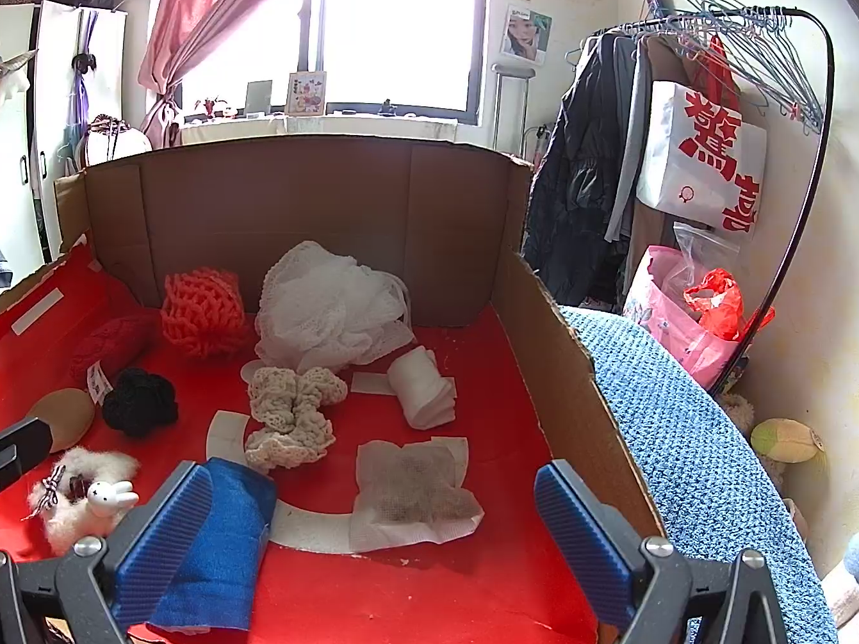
Query: A card covers exactly one half of the image, left or right. Which half must it be if the part of the blue cloth @ (x=218, y=554) is hidden?
Result: Left.
Query: Which way, right or left, is the wrong direction to pan the camera to centre the blue cloth @ (x=218, y=554)?
Result: Right.
